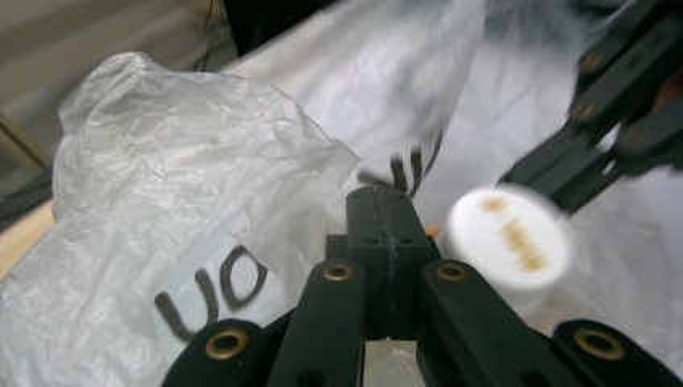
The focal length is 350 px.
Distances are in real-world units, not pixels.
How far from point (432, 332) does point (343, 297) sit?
20mm

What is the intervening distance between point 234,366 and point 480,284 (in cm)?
4.7

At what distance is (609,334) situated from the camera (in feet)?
0.189

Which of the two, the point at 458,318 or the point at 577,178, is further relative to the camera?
the point at 577,178

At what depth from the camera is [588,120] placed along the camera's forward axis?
13.1 cm

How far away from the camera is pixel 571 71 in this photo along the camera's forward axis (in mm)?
374

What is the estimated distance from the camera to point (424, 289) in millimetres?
72

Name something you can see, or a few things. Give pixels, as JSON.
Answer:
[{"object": "cap", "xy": [506, 237]}]

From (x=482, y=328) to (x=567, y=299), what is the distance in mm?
232

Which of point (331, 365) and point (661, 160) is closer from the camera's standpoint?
point (331, 365)

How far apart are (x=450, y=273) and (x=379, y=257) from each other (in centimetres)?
1.6

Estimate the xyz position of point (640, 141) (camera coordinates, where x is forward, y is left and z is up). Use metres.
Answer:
(0.120, -0.103, 0.018)

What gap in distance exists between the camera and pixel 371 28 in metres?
0.437

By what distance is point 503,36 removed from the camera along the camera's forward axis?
0.415 meters

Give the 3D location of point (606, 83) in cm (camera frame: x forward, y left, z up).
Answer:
(13.3, -10.2, 4.3)

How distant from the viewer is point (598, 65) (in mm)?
140

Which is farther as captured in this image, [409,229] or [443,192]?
[443,192]

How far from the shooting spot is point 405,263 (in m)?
0.081
